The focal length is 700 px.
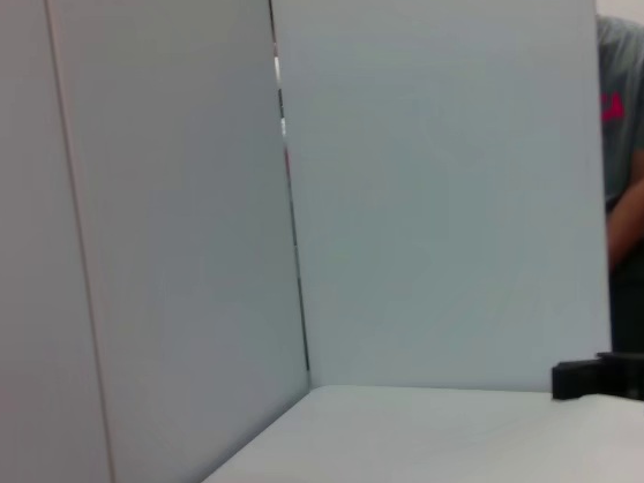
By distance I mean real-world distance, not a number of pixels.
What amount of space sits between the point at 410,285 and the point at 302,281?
15.4cm

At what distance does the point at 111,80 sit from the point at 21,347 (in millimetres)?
252

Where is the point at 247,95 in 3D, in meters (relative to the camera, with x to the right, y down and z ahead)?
(-0.091, -0.180, 0.865)

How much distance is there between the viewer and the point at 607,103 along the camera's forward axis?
1473 mm

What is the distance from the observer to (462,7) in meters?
0.841

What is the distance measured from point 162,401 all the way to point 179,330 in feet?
0.240

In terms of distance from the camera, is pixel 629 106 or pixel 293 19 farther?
pixel 629 106

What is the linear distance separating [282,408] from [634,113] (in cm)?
100.4

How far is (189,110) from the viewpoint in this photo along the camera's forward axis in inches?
29.66

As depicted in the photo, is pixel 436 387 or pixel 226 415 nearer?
pixel 226 415

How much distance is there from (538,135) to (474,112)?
0.080 metres

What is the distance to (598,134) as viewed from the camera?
813mm

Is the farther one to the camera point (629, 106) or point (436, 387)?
point (629, 106)

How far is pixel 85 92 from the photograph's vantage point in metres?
0.614

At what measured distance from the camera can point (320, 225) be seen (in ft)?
3.143

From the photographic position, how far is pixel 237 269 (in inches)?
32.68

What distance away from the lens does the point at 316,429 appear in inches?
33.11

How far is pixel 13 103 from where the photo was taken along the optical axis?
54.4 cm

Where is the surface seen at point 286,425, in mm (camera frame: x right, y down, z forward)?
(-43, 228, 865)

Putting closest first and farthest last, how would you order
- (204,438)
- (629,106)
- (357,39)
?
(204,438)
(357,39)
(629,106)

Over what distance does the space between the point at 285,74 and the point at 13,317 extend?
524 millimetres

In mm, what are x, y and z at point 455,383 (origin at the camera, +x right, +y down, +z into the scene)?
(176, 188, 926)

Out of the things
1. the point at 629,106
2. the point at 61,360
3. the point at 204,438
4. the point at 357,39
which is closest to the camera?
the point at 61,360
